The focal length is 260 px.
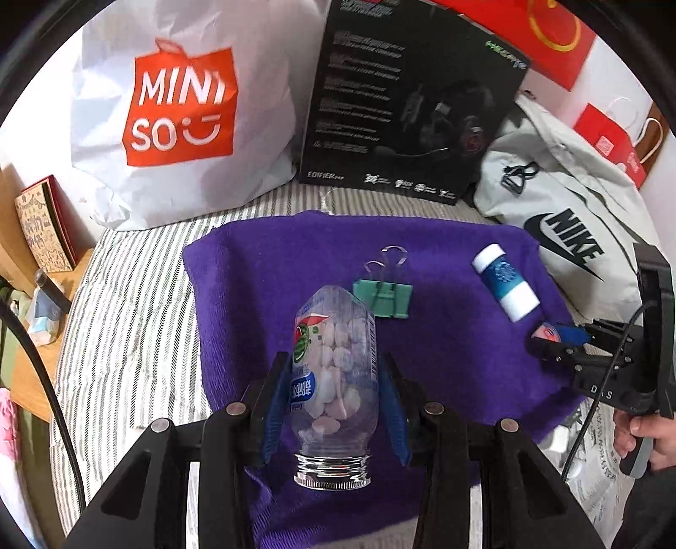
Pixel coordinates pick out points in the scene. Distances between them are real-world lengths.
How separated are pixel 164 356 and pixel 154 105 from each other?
0.172 m

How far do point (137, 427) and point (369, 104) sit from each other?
32.3 centimetres

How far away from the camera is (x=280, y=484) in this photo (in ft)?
0.363

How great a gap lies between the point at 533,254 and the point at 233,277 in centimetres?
31.1

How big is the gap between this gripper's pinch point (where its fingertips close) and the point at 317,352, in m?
0.033

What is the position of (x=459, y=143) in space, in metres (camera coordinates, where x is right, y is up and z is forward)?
(0.139, 0.166, 0.228)

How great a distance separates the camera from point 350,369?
9.7cm

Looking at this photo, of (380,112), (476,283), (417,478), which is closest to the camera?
(417,478)

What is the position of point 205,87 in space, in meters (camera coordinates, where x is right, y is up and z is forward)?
(-0.075, 0.120, 0.102)

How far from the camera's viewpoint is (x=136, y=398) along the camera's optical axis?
0.131m

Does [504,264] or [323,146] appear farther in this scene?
[323,146]

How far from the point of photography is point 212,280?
0.499ft

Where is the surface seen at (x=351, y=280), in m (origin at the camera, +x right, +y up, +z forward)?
(0.014, 0.010, 0.205)

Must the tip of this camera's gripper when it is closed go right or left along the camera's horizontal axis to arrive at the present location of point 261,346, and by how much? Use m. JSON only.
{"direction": "left", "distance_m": 0.047}

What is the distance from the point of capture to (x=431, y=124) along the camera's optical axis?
211 millimetres

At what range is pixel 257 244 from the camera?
0.181 m

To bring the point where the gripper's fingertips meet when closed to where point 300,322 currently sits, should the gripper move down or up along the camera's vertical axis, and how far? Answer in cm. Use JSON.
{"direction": "up", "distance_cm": 2.1}

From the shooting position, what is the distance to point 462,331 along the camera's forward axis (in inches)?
7.82

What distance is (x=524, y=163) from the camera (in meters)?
0.234

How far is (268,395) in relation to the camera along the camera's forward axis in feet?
0.269

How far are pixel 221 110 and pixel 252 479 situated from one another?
0.208m

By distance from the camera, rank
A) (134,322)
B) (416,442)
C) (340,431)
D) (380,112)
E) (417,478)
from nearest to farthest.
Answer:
1. (416,442)
2. (340,431)
3. (417,478)
4. (134,322)
5. (380,112)

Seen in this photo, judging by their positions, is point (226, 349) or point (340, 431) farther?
point (226, 349)

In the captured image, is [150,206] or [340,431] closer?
[340,431]

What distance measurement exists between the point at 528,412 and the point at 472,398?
0.232 feet

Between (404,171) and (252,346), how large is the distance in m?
0.242

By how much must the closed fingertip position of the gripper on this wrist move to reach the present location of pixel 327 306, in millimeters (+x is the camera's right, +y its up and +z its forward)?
(-3, 29, -19)
